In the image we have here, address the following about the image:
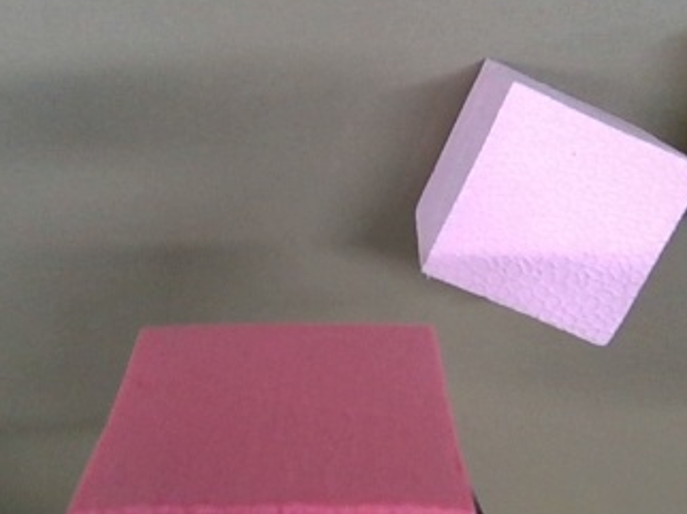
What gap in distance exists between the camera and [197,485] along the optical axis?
12.4 centimetres

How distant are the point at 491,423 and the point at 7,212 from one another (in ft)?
0.66

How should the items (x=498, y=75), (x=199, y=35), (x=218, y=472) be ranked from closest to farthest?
(x=218, y=472) < (x=498, y=75) < (x=199, y=35)

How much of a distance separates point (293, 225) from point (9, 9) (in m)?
0.12

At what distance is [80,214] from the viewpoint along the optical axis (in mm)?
303

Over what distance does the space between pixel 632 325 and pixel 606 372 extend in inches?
0.82

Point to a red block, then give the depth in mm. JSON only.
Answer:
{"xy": [274, 468], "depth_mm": 128}

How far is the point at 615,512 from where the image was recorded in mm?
338

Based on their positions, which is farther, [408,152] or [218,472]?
[408,152]

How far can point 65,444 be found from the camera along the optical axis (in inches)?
13.32

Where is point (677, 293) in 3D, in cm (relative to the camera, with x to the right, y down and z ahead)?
(12.2, 1.3, 30.4)

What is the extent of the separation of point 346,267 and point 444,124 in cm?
6.4

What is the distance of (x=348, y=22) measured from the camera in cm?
27.4

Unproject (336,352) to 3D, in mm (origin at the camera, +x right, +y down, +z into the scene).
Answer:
(-2, 18, 164)

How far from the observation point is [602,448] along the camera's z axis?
0.33 metres

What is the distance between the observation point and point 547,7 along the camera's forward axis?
0.884 feet

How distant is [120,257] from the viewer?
1.012 feet
